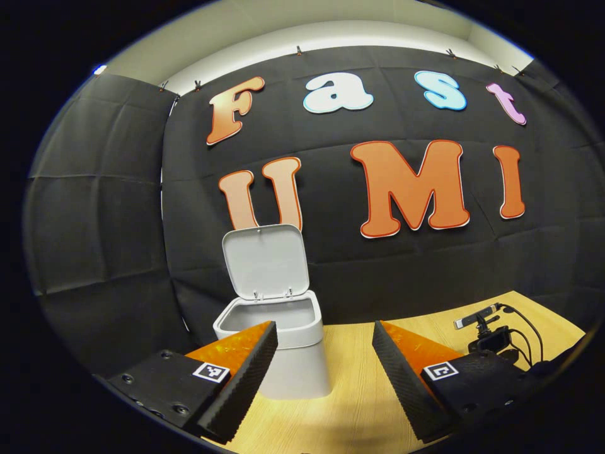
Q: Depth reading at the bin near 291,359? A rough figure will do.
A: 0.32 metres
Q: Any idea how far the surface at 287,317 is from the bin near 291,359? A rough figure will do.
A: 0.21 metres
Q: Is the surface at 157,164 nearer than 0.4 metres to the camera or not? Write 1 for yes and 0 for no.
A: 0
